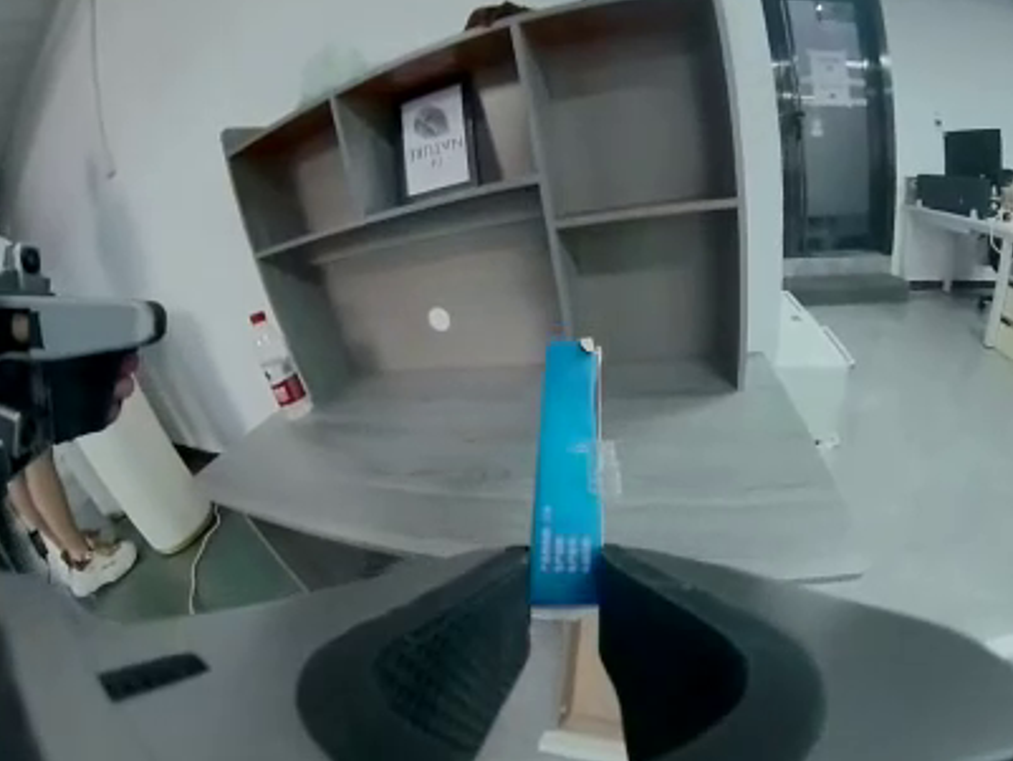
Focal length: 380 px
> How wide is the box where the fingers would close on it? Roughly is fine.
~21 millimeters
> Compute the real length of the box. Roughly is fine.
~90 millimeters
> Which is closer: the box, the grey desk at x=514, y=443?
the box
